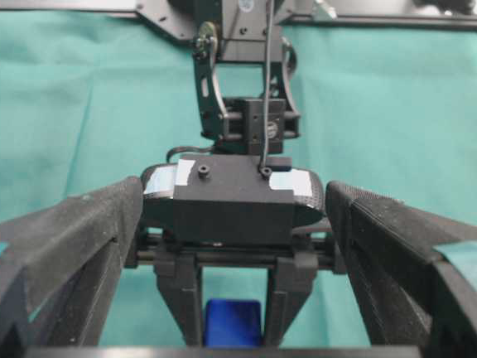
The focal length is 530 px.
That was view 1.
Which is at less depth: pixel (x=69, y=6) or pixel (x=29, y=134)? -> pixel (x=29, y=134)
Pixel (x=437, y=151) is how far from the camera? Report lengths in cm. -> 55.5
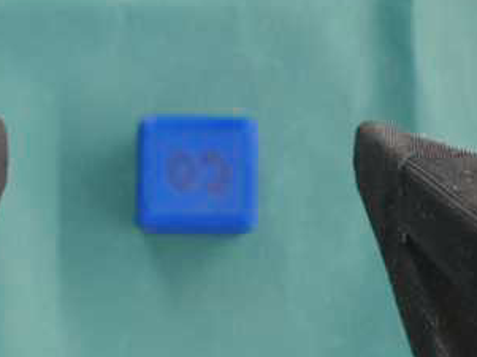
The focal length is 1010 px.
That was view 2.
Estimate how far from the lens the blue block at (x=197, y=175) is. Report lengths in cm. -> 32.3
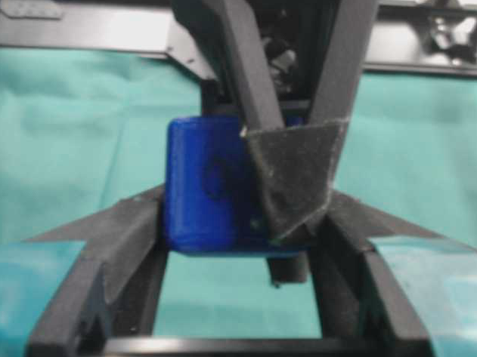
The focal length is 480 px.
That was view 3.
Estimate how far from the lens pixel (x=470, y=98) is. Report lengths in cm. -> 63.7
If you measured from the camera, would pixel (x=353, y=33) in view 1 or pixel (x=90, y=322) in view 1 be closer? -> pixel (x=90, y=322) in view 1
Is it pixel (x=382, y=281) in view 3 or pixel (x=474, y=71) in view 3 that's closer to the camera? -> pixel (x=382, y=281) in view 3
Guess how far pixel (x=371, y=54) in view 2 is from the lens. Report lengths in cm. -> 38.1
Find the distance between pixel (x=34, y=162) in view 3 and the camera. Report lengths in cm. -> 53.3
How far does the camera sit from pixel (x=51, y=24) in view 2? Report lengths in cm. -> 37.2
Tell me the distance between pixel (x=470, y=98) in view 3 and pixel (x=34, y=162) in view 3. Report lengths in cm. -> 55.1
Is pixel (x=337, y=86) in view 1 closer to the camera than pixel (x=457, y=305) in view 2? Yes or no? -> No
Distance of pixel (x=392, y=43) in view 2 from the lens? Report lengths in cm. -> 38.2
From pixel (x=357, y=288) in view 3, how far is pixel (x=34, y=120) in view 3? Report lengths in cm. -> 54.7
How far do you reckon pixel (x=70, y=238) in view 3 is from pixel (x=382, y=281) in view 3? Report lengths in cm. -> 6.5
